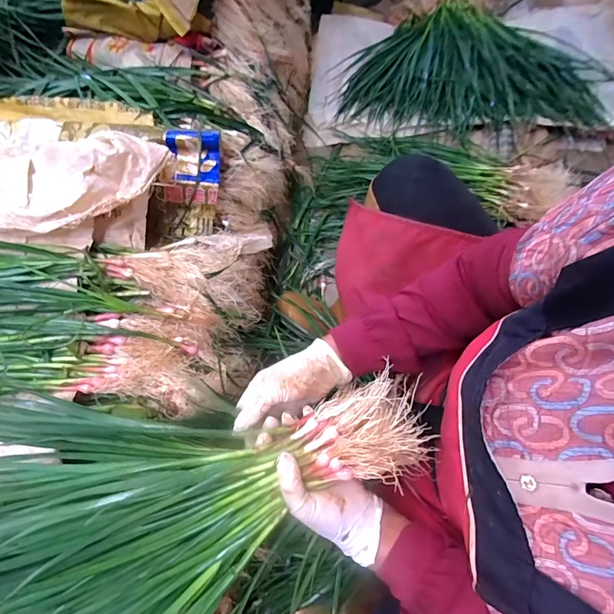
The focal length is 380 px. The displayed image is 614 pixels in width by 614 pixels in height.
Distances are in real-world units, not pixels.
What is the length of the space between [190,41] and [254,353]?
70.9cm

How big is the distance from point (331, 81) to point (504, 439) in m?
1.286

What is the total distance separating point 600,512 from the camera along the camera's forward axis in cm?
20.4

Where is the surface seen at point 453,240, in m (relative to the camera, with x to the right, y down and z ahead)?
(0.184, -0.084, 0.490)

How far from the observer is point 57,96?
70.6cm

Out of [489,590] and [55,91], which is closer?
[489,590]

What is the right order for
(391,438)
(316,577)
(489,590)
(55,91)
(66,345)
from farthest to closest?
(55,91) → (316,577) → (66,345) → (391,438) → (489,590)

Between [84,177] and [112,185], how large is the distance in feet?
0.137

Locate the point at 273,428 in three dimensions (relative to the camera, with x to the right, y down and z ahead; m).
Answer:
(-0.036, 0.129, 0.403)

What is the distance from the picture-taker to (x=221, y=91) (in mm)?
844

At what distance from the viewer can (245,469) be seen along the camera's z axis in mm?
383

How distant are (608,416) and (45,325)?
62.1 centimetres

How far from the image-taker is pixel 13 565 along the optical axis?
1.237 ft

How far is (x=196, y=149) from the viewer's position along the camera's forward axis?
0.693 m

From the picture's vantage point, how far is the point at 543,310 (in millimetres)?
249

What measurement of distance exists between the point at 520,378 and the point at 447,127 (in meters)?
1.047

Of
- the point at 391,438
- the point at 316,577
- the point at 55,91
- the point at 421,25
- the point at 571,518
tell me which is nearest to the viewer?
the point at 571,518

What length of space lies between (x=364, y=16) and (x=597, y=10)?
743mm

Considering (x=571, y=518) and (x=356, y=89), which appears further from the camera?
(x=356, y=89)

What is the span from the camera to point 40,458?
16.63 inches

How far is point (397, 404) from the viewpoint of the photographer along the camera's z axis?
387 mm

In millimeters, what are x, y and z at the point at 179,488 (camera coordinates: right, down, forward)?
(-129, 184, 382)

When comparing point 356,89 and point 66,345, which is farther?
point 356,89
